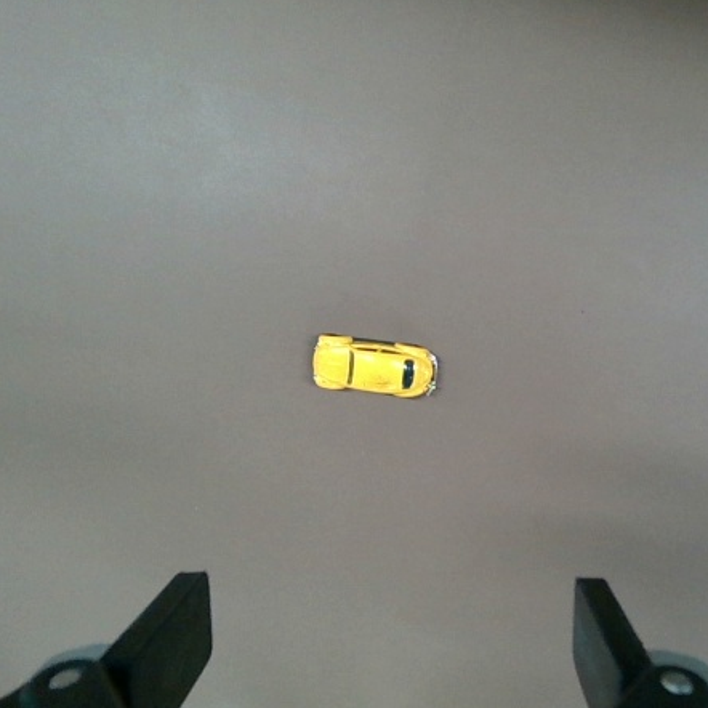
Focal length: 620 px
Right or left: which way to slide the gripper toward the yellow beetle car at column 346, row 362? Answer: Left
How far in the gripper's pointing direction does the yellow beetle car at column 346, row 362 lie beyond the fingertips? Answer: 0.373 m
